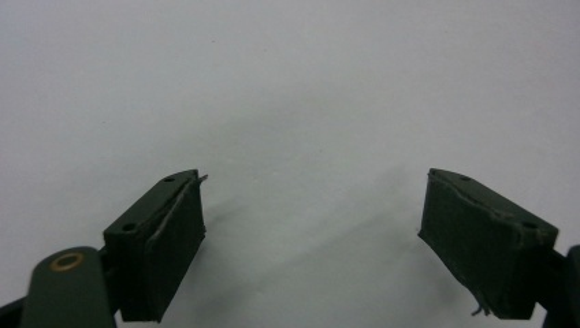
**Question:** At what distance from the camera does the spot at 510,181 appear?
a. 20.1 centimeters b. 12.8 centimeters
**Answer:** b

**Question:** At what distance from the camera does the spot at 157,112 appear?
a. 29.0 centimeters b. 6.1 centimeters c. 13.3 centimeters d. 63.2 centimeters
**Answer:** c

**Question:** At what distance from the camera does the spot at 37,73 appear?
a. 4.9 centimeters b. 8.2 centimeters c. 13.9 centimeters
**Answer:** c

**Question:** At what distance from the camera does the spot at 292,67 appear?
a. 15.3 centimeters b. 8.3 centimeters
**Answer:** a

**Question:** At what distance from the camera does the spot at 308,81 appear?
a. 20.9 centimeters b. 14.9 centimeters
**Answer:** b

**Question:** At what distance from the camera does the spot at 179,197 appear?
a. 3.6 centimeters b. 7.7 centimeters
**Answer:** b

